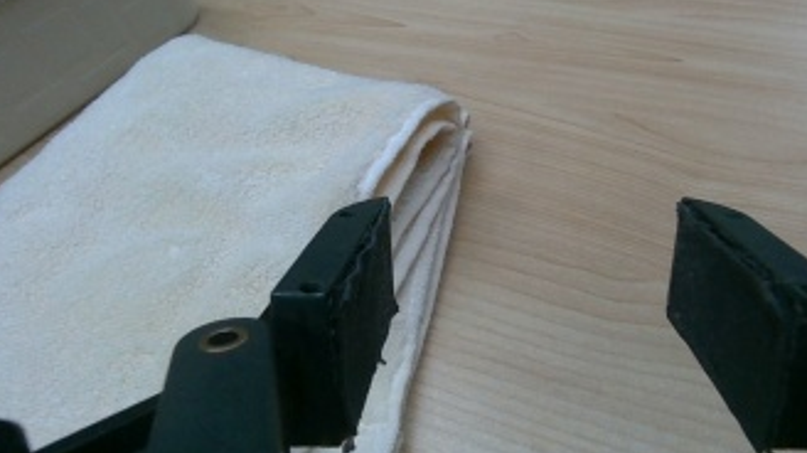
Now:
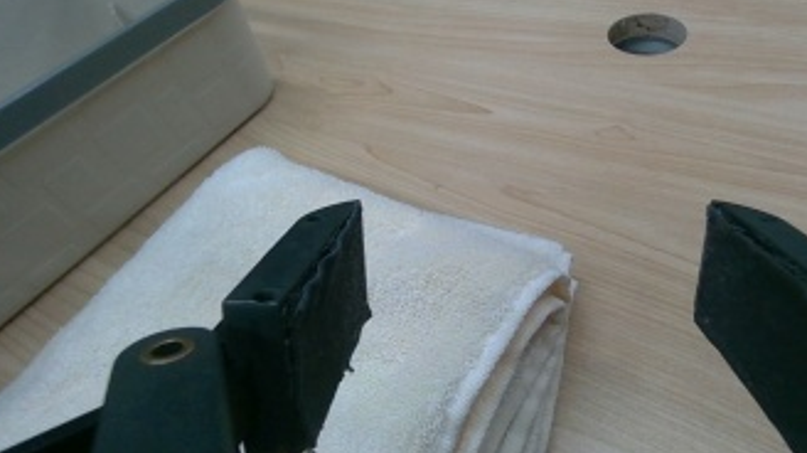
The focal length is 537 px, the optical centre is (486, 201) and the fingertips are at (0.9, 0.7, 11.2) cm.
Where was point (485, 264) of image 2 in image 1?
[390, 92]
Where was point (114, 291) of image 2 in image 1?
[59, 143]
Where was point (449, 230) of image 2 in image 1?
[361, 79]
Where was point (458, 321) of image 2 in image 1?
[368, 134]
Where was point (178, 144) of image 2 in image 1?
[106, 52]
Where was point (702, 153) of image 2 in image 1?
[582, 49]
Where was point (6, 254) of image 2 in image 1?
out of view
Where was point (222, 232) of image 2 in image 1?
[160, 92]
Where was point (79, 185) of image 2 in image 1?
[9, 79]
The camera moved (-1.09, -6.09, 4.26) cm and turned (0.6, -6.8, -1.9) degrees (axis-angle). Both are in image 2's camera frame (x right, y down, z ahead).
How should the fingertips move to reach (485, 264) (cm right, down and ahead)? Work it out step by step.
Match in image 1: (390, 92)
Lens distortion: small
Corrected for the turn = (390, 92) rotated by (-0.6, 6.8, 1.9) degrees = (458, 97)
Shift in y = 97 − 264 = -167 px
Pixels from centre = 97 − 201 = -104 px
Depth = (focal length × move down − pixels from centre × move ahead) / shift = (537 × (-6.09) − (-104) × 4.26) / (-167) = (-3270.33 − (-443.04)) / (-167) = -2827.29 / (-167) = 16.9 cm
Right of the camera = (x − centre x) × depth / focal length = (485 − 486) × 16.9 / 537 = 0.0 cm
Down from the camera = (y − centre y) × depth / focal length = (264 − 201) × 16.9 / 537 = 2.0 cm
From the fingertips = (right, down, depth) − fingertips = (0.0, 2.0, 16.9) − (0.9, 0.7, 11.2) = (-0.9, 1.3, 5.7) cm
If I closed now, would that point be between the fingertips? no
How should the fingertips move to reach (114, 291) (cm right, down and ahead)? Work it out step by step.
Match in image 1: (59, 143)
Lens distortion: small
Corrected for the turn = (59, 143) rotated by (-0.6, 6.8, 1.9) degrees = (157, 141)
Shift in y = 141 − 291 = -150 px
Pixels from centre = 141 − 201 = -60 px
Depth = (focal length × move down − pixels from centre × move ahead) / shift = (537 × (-6.09) − (-60) × 4.26) / (-150) = (-3270.33 − (-255.6)) / (-150) = -3014.73 / (-150) = 20.1 cm
Right of the camera ≈ -14.1 cm
Down from the camera ≈ 3.4 cm
From the fingertips = (right, down, depth) − fingertips = (-14.1, 3.4, 20.1) − (0.9, 0.7, 11.2) = (-15.0, 2.7, 8.9) cm
If I closed now, would that point be between the fingertips? no
